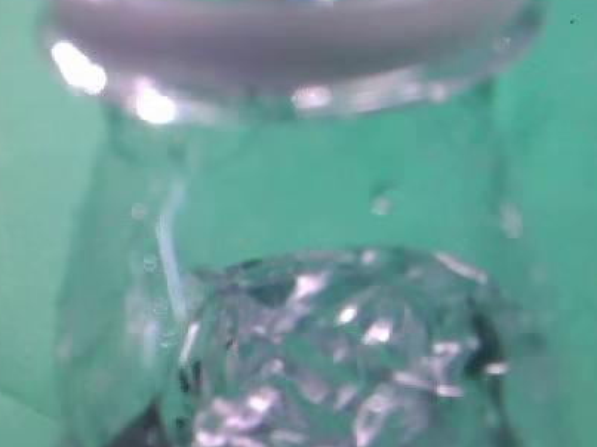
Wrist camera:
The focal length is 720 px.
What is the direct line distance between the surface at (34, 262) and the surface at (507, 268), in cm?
18.4 centimeters

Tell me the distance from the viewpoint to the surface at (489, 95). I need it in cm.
32.6 centimeters

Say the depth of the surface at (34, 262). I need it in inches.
11.8 inches

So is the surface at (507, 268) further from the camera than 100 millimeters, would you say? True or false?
True

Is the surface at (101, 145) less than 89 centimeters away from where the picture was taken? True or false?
True

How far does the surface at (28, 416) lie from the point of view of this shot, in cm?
23.8 centimeters

